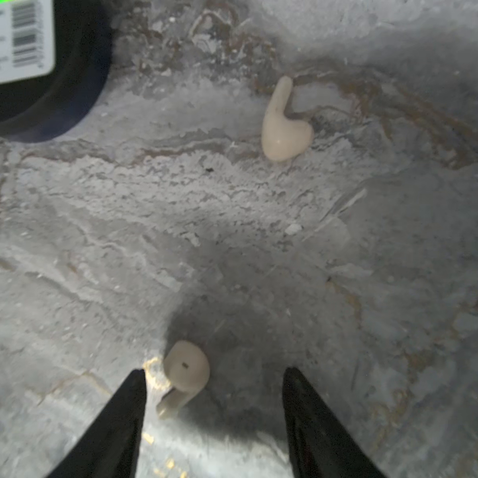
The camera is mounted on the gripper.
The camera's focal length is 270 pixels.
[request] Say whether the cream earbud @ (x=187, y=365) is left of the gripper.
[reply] yes
